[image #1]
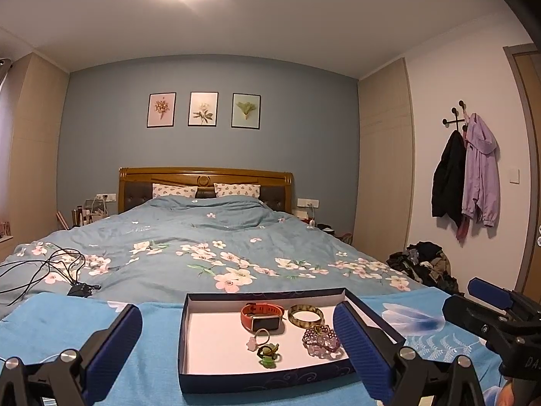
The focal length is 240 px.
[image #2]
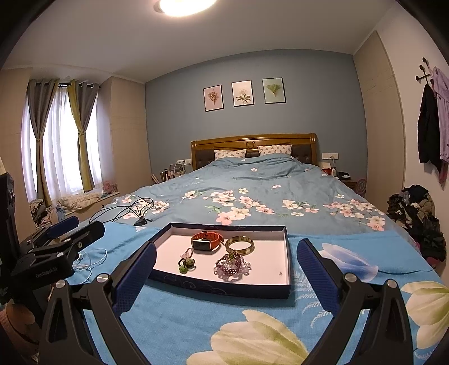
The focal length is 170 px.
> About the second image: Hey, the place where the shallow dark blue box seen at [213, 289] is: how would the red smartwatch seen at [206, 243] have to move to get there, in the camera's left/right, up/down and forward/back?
Right by 0.022 meters, down by 0.043 meters, back by 0.118 meters
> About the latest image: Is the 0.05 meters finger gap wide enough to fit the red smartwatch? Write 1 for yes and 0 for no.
0
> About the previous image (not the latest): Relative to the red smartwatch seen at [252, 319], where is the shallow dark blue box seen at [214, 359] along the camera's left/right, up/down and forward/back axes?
Left by 0.051 meters, down by 0.035 meters, back by 0.059 meters
